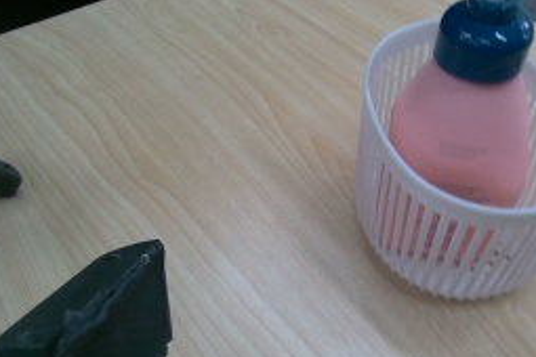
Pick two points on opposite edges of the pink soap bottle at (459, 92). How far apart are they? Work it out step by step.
Actual size ≈ 5.2 cm
Endpoints: (403, 91), (525, 95)
Size in pixels = sqrt((525 - 403)^2 + (95 - 91)^2) = 122 px
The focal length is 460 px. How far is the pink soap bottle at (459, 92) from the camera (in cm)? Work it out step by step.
Depth = focal length * actual size / size in pixels = 460 * 5.2 / 122 = 19.6 cm
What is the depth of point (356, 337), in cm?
24.1
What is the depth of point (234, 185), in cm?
30.6
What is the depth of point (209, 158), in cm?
32.2
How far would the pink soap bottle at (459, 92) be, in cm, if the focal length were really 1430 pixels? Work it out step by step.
Depth = focal length * actual size / size in pixels = 1430 * 5.2 / 122 = 61.0 cm
